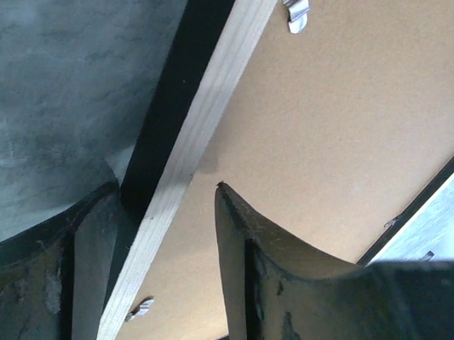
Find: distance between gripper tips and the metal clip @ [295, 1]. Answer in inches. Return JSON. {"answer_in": 3.3}
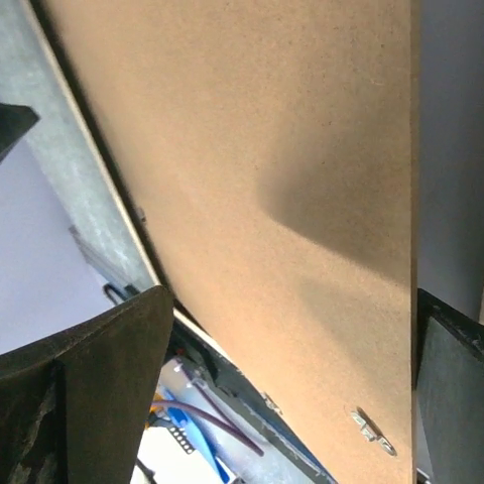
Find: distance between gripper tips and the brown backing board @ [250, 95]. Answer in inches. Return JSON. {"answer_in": 2.6}
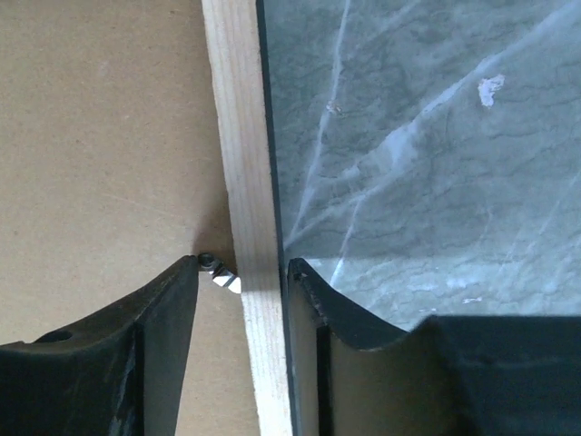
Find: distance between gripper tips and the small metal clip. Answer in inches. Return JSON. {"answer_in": 0.6}
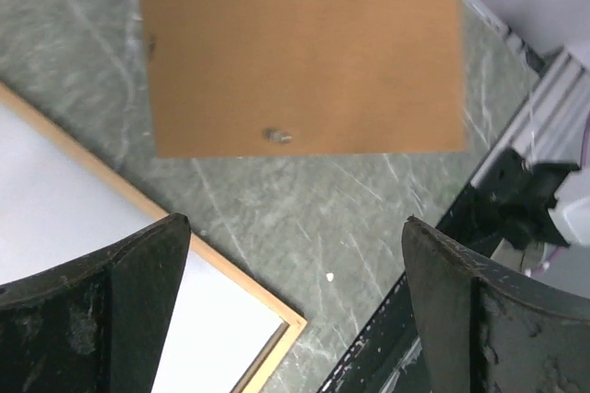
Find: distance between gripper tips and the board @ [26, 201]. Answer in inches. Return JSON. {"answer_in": 15.8}
